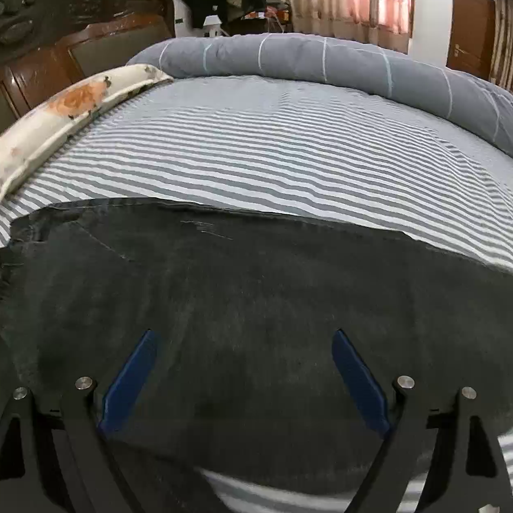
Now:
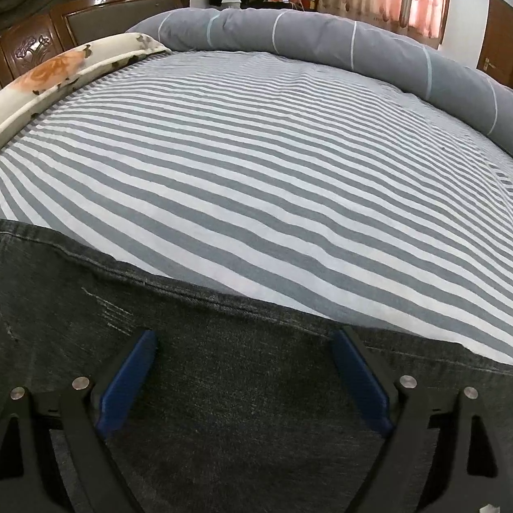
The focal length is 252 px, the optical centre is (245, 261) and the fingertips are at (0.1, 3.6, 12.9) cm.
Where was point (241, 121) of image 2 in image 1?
[246, 138]
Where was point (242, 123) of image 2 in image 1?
[248, 137]
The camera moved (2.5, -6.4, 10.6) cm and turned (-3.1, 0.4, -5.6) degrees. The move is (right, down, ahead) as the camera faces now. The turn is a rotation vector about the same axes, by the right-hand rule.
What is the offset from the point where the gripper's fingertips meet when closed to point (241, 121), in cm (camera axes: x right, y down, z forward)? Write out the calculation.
Same point in image 1: (246, 138)
Lens distortion: too large to triangulate
Estimated depth ≈ 21.2 cm
Right of the camera ≈ -0.3 cm
Down from the camera ≈ -13.3 cm
Offset = (right, down, depth) - fingertips = (-0.3, -13.3, 21.2) - (0.1, 3.6, 12.9) = (-0.4, -16.9, 8.3) cm
If I closed now, would that point be between the fingertips? no
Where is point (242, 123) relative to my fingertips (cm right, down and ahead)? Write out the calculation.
Same point in image 1: (248, 137)
Lens distortion: too large to triangulate
Estimated depth ≈ 20.9 cm
Right of the camera ≈ -0.3 cm
Down from the camera ≈ -12.7 cm
Offset = (right, down, depth) - fingertips = (-0.3, -12.7, 20.9) - (0.1, 3.6, 12.9) = (-0.4, -16.3, 8.0) cm
If I closed now, would that point be between the fingertips? no
